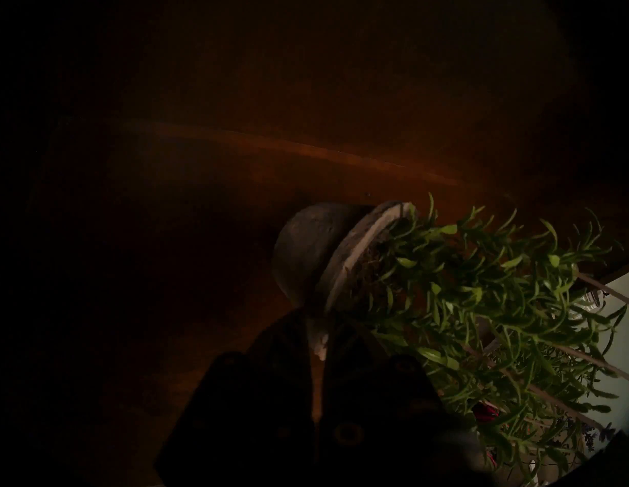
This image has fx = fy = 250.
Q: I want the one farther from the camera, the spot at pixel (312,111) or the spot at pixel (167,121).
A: The spot at pixel (312,111).
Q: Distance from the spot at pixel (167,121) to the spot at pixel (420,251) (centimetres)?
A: 24.4 centimetres.
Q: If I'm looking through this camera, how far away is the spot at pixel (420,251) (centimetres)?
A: 13.0 centimetres.
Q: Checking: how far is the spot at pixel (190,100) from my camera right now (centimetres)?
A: 20.4 centimetres.
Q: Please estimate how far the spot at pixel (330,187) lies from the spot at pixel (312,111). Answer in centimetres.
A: 8.3 centimetres.
